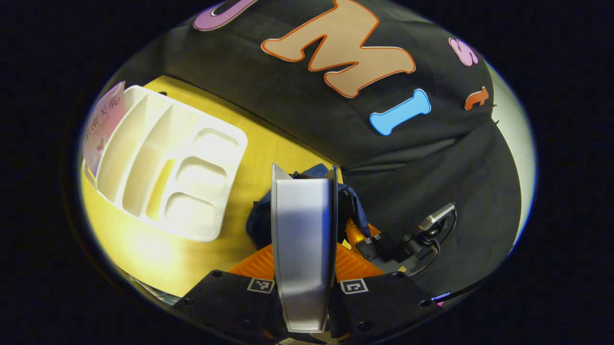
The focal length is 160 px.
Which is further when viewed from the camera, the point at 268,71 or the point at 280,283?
the point at 268,71

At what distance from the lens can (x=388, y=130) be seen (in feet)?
1.837

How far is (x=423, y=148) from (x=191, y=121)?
0.953 metres

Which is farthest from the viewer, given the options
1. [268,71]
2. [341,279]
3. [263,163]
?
[263,163]

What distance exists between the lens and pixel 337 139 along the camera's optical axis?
64.6 centimetres

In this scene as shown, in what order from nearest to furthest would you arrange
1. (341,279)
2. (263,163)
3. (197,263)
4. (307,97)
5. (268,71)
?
1. (341,279)
2. (197,263)
3. (268,71)
4. (307,97)
5. (263,163)

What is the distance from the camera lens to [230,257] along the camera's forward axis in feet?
1.067

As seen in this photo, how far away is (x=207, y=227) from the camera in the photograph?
0.204 m

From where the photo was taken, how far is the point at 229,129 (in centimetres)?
26.2

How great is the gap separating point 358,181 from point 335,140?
429 mm

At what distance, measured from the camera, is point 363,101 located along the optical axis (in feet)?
1.432

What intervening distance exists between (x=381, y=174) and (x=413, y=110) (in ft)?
1.718

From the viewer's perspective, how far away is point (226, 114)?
487mm

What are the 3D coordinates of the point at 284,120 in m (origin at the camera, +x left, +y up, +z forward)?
(0.089, 0.235, 0.546)

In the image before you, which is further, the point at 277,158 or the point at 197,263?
the point at 277,158

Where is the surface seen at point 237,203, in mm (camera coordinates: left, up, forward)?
(203, -93, 407)

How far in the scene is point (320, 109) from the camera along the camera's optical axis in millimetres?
484

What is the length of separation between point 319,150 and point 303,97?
349mm

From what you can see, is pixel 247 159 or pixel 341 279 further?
pixel 247 159

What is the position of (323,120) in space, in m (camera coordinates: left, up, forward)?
(-0.059, 0.231, 0.539)

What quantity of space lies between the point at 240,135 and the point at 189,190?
15.6cm

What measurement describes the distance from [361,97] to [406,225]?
730mm

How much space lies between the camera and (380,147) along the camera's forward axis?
67.8 cm
